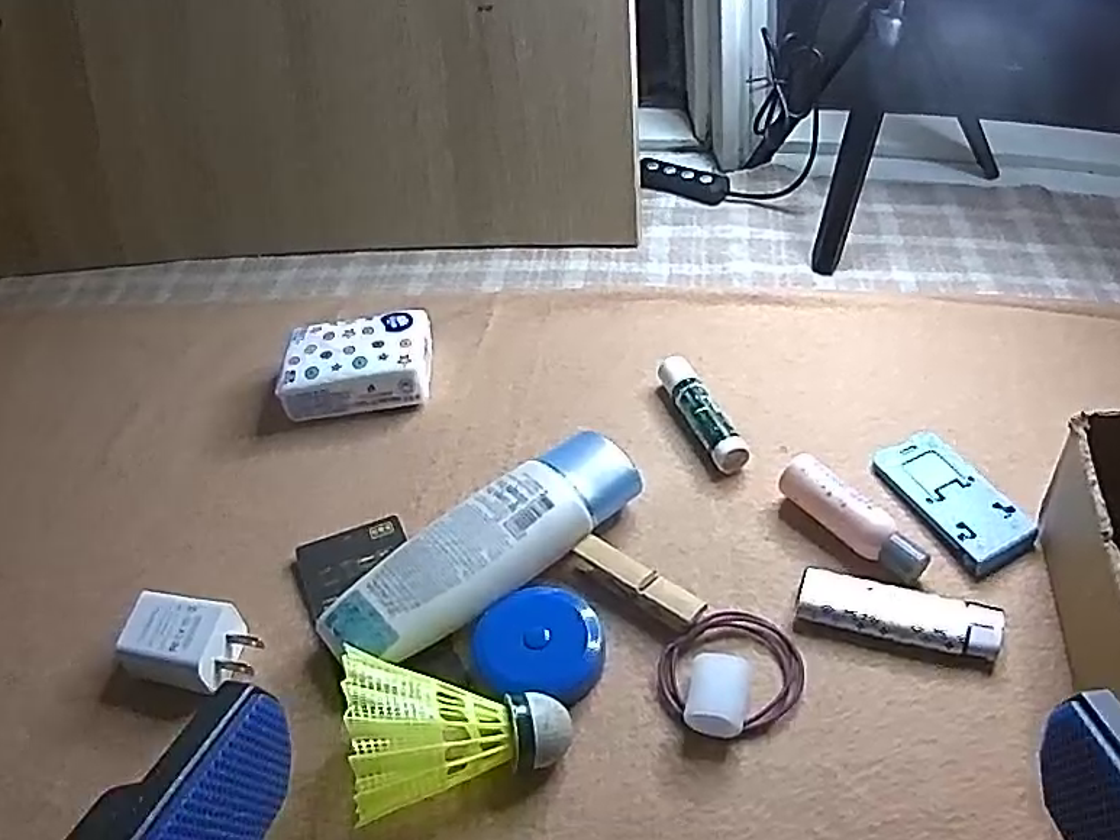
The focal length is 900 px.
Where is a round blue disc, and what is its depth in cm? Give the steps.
Pixel: (539, 635)
Edge pixels: (471, 631), (604, 651)
Apparent size = √((604 - 471)² + (651 - 631)²) = 134 px
Physical size ≈ 5.1 cm
Depth = focal length × physical size / apparent size = 900 × 5.1 / 134 = 34.3 cm
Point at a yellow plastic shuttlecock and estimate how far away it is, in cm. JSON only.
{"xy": [419, 733], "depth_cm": 26.5}
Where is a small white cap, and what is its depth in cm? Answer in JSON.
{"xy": [716, 700], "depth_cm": 30.0}
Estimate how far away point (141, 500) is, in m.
0.40
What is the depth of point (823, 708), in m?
0.31
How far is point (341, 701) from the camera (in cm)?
31.7
